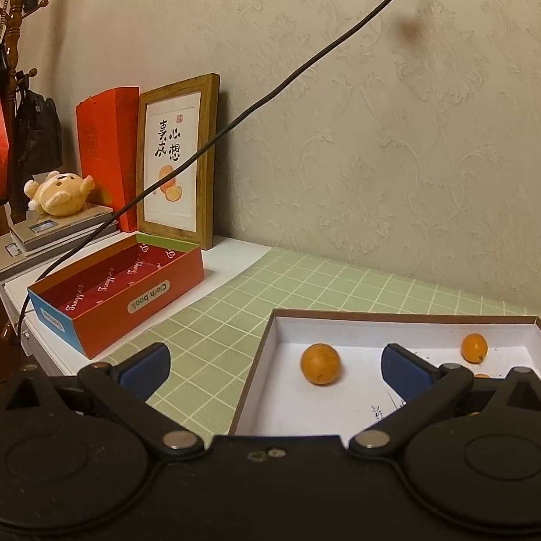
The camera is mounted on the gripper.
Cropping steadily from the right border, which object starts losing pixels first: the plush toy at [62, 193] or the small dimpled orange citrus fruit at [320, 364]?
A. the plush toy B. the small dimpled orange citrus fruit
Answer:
B
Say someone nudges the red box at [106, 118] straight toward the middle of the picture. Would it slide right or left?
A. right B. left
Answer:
A
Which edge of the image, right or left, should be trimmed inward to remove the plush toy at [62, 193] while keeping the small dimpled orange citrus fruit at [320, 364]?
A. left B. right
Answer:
A
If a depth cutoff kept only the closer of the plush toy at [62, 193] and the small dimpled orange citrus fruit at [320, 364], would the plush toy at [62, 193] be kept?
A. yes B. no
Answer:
B
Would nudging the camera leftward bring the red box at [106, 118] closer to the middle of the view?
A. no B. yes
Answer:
B
